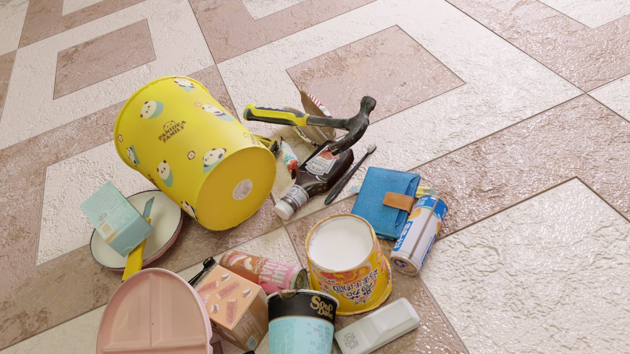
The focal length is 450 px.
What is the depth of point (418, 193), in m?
0.841
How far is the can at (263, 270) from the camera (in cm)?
75.9
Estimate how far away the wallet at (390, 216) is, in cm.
81.1
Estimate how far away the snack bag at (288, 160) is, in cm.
95.0
